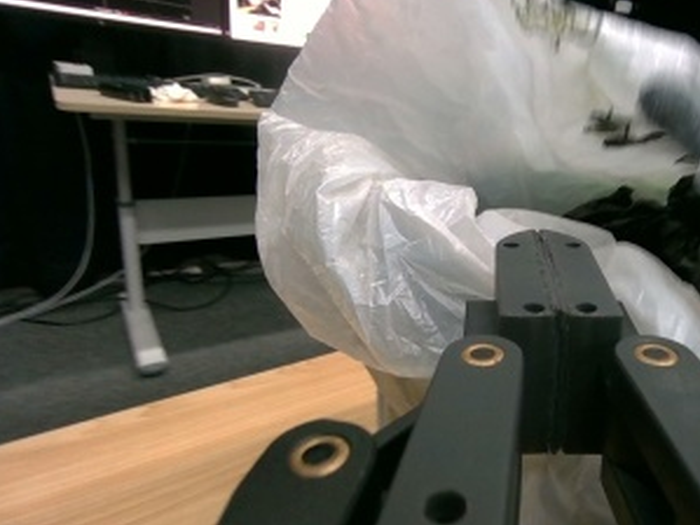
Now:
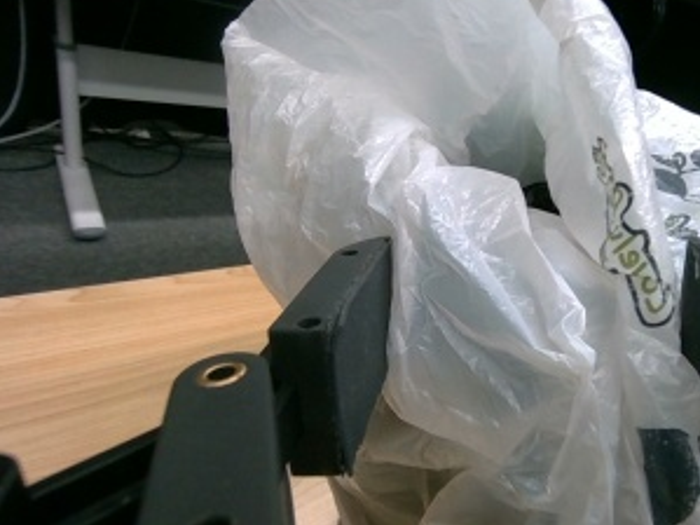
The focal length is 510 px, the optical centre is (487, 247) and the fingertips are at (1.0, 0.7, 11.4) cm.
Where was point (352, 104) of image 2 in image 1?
[339, 148]
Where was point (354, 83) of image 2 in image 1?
[348, 136]
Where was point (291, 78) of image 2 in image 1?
[296, 135]
